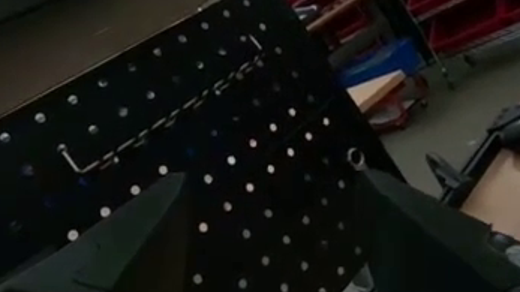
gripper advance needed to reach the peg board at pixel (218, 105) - 362 millimeters.
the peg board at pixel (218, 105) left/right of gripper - Left.
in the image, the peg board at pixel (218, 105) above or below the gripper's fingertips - Above.
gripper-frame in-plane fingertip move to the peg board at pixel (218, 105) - Left by 29 millimeters, then down by 107 millimeters.
